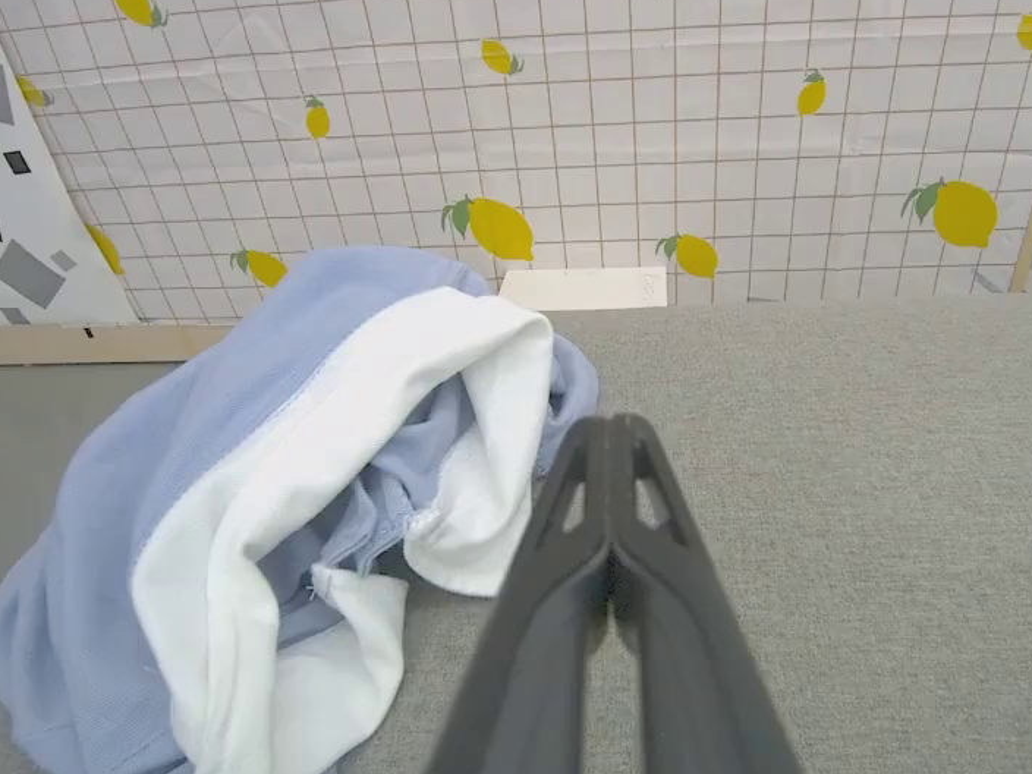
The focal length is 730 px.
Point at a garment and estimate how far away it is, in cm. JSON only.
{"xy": [189, 638], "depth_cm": 20.4}
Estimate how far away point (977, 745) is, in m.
0.205
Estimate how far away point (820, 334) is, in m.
0.391
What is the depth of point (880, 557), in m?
0.264
